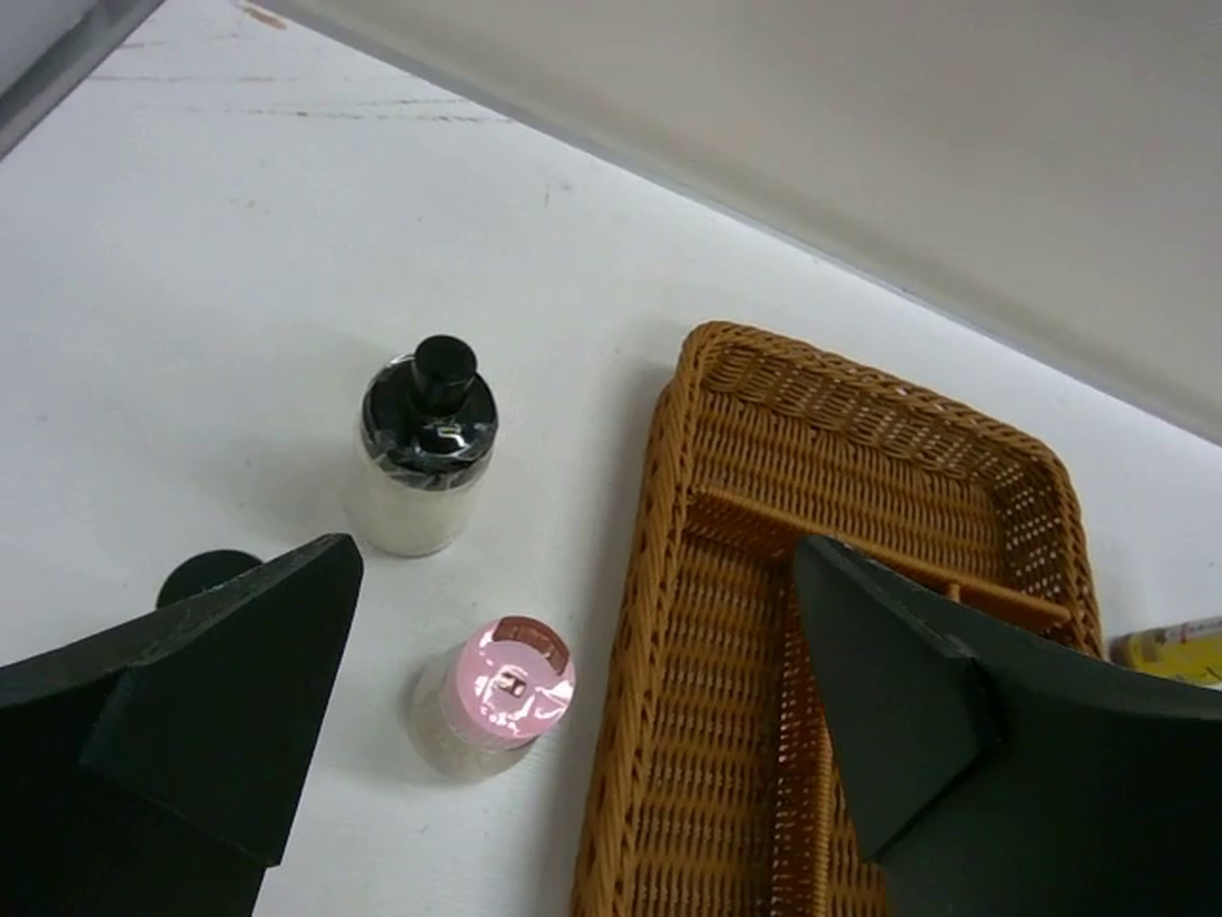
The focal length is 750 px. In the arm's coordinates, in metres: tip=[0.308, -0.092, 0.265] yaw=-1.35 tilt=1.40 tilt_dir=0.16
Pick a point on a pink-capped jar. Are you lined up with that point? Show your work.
Pink-capped jar: pixel (489, 696)
Spot straight below the gripper: (435, 709)
Error right in the picture ≈ 0.016 m
Error up in the picture ≈ 0.003 m
Picture right, in the arm's axes = (cos(yaw), sin(yaw)) = (cos(-1.35), sin(-1.35)) = (0.219, -0.976)
Picture up, in the arm's axes = (-sin(yaw), cos(yaw)) = (0.976, 0.219)
Move = error right * picture right + error up * picture up = 0.016 * (0.219, -0.976) + 0.003 * (0.976, 0.219) = (0.006, -0.015) m
Goal = tip + move = (0.308, -0.092) + (0.006, -0.015) = (0.314, -0.107) m
Distance to move = sqrt(0.006^2 + (-0.015)^2) = 0.016 m
Lined up (within 0.02 m)? 0.016 < 0.02, so yes
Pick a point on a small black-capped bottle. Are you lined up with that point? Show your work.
Small black-capped bottle: pixel (426, 428)
Spot straight below the gripper: (435, 709)
Error right in the picture ≈ -0.020 m
Error up in the picture ≈ 0.105 m
Picture right, in the arm's axes = (cos(yaw), sin(yaw)) = (cos(-1.35), sin(-1.35)) = (0.219, -0.976)
Picture up, in the arm's axes = (-sin(yaw), cos(yaw)) = (0.976, 0.219)
Move = error right * picture right + error up * picture up = -0.020 * (0.219, -0.976) + 0.105 * (0.976, 0.219) = (0.098, 0.043) m
Goal = tip + move = (0.308, -0.092) + (0.098, 0.043) = (0.406, -0.049) m
Distance to move = sqrt(0.098^2 + 0.043^2) = 0.107 m
Lined up (within 0.02 m)? 0.107 >= 0.02, so no
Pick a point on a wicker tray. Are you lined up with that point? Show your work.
Wicker tray: pixel (783, 440)
Spot straight below the gripper: (435, 709)
Error right in the picture ≈ 0.223 m
Error up in the picture ≈ 0.202 m
Picture right, in the arm's axes = (cos(yaw), sin(yaw)) = (cos(-1.35), sin(-1.35)) = (0.219, -0.976)
Picture up, in the arm's axes = (-sin(yaw), cos(yaw)) = (0.976, 0.219)
Move = error right * picture right + error up * picture up = 0.223 * (0.219, -0.976) + 0.202 * (0.976, 0.219) = (0.246, -0.173) m
Goal = tip + move = (0.308, -0.092) + (0.246, -0.173) = (0.554, -0.265) m
Distance to move = sqrt(0.246^2 + (-0.173)^2) = 0.301 m
Lined up (within 0.02 m)? 0.301 >= 0.02, so no
